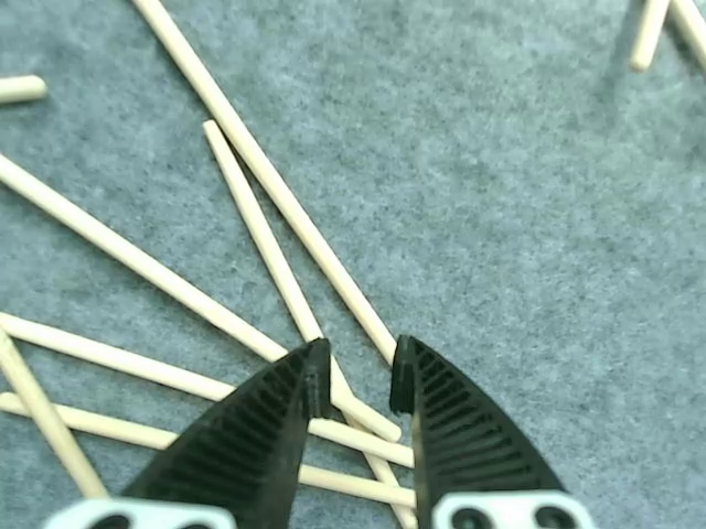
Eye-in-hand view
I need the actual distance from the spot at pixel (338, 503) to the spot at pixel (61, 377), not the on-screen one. 3.8 inches
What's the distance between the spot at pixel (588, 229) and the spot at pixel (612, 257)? 0.5 inches
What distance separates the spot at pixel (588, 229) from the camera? 6.3 inches
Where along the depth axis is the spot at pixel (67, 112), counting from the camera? 5.4 inches
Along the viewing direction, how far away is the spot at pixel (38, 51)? 5.2 inches
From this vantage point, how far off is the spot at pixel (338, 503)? 6.6 inches
